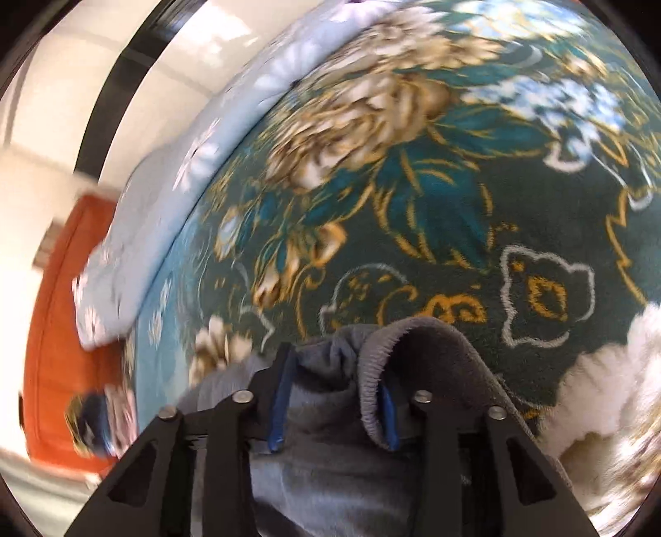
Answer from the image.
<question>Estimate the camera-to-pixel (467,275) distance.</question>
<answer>Around 11.2 centimetres.</answer>
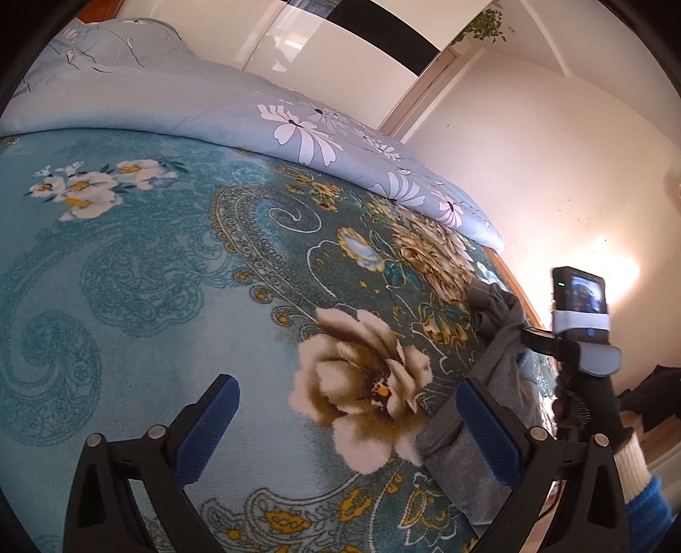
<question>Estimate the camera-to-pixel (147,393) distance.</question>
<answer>Around 12.1 centimetres.</answer>
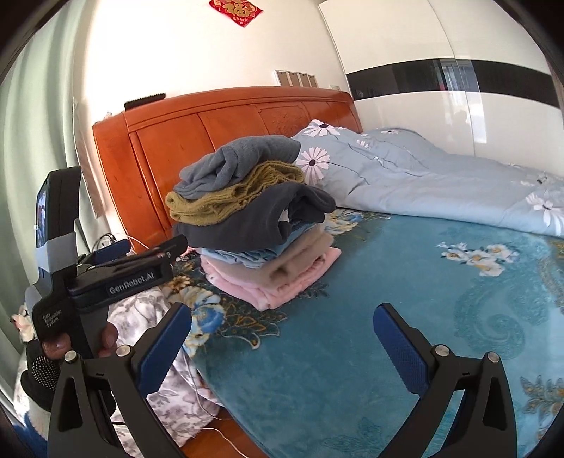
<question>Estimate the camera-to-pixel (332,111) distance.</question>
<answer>Around 122.8 centimetres.</answer>
